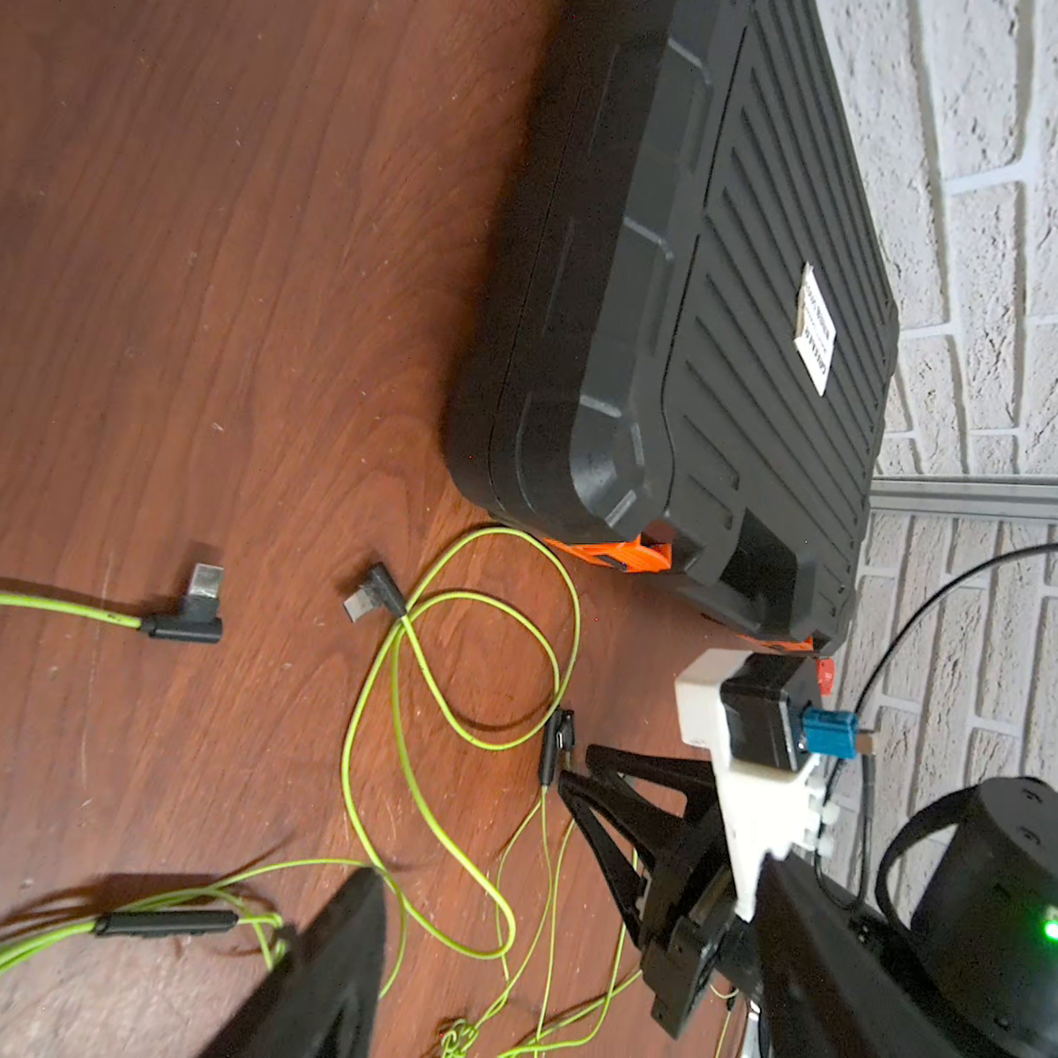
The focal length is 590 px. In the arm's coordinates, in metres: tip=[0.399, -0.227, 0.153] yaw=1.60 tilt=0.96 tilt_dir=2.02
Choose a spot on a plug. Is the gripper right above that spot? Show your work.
Plug: pixel (191, 626)
Going straight down, the gripper lands at: (216, 687)
Error right in the image ≈ -0.007 m
Error up in the image ≈ 0.019 m
Image right, in the arm's axes = (cos(yaw), sin(yaw)) = (cos(1.60), sin(1.60)) = (-0.029, 1.000)
Image up, in the arm's axes = (-sin(yaw), cos(yaw)) = (-1.000, -0.029)
Move = error right * image right + error up * image up = -0.007 * (-0.029, 1.000) + 0.019 * (-1.000, -0.029) = (-0.019, -0.008) m
Goal = tip + move = (0.399, -0.227) + (-0.019, -0.008) = (0.380, -0.235) m
Length of the move = sqrt((-0.019)^2 + (-0.008)^2) = 0.021 m
Lined up (within 0.02 m)? 0.021 >= 0.02, so no
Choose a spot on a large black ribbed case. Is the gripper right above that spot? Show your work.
Large black ribbed case: pixel (637, 416)
Going straight down, the gripper lands at: (216, 687)
Error right in the image ≈ 0.103 m
Error up in the image ≈ 0.076 m
Image right, in the arm's axes = (cos(yaw), sin(yaw)) = (cos(1.60), sin(1.60)) = (-0.029, 1.000)
Image up, in the arm's axes = (-sin(yaw), cos(yaw)) = (-1.000, -0.029)
Move = error right * image right + error up * image up = 0.103 * (-0.029, 1.000) + 0.076 * (-1.000, -0.029) = (-0.079, 0.101) m
Goal = tip + move = (0.399, -0.227) + (-0.079, 0.101) = (0.320, -0.126) m
Length of the move = sqrt((-0.079)^2 + 0.101^2) = 0.128 m
Lined up (within 0.02 m)? 0.128 >= 0.02, so no
